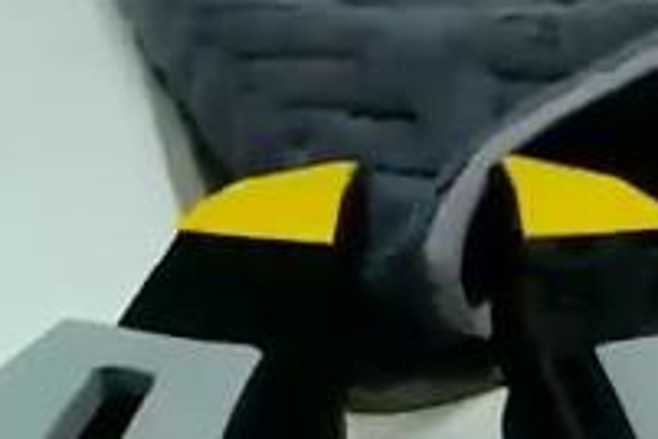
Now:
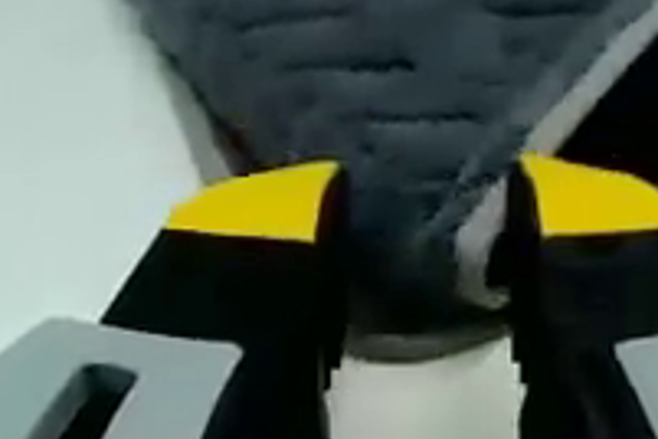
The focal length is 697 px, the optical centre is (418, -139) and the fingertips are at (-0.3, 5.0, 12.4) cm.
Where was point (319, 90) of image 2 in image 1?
[315, 131]
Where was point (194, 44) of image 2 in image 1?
[189, 67]
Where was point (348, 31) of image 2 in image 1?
[350, 75]
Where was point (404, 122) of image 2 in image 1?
[398, 174]
